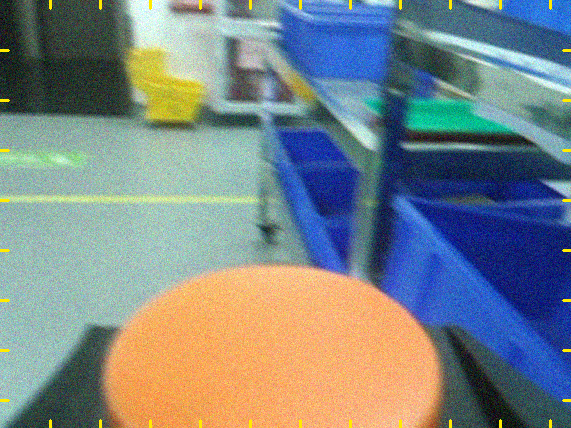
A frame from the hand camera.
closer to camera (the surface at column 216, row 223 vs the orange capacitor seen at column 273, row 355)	orange capacitor seen at column 273, row 355
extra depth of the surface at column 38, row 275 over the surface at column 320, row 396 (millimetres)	2138
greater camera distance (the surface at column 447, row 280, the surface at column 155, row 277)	surface at column 155, row 277
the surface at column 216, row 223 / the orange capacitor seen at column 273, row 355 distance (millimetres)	2697
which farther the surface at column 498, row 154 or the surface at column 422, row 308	surface at column 498, row 154
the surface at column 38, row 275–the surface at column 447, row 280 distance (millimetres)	1882
